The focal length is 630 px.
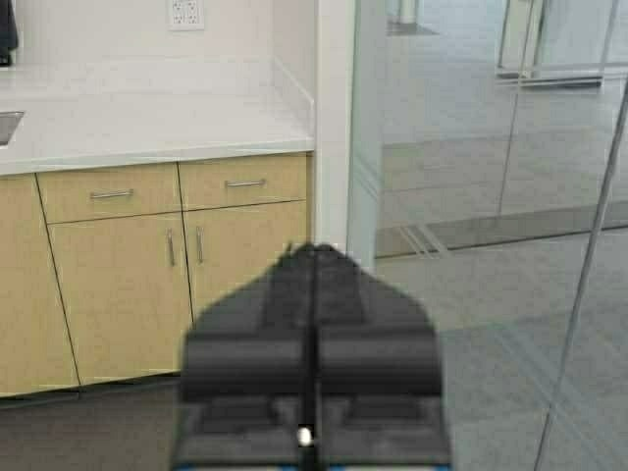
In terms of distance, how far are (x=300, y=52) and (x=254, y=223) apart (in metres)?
0.461

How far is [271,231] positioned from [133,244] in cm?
35.1

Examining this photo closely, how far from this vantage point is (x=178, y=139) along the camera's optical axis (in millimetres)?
1556

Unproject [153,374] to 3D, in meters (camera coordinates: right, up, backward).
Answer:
(-0.528, -0.435, -1.791)

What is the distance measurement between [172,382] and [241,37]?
107.2cm

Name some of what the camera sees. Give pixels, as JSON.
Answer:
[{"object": "glass wall", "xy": [491, 196]}]

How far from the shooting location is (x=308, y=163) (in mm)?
1609

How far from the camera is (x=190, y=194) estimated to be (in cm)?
157.1

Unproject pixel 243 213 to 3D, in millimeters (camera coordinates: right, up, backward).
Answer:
(-246, 23, -1630)

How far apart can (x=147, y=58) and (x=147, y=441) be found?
3.657 ft

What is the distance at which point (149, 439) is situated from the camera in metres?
1.670

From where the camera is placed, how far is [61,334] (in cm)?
165.6

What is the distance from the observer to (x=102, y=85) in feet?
6.280

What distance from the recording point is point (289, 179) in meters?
1.617

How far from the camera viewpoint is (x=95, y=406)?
177.0 centimetres
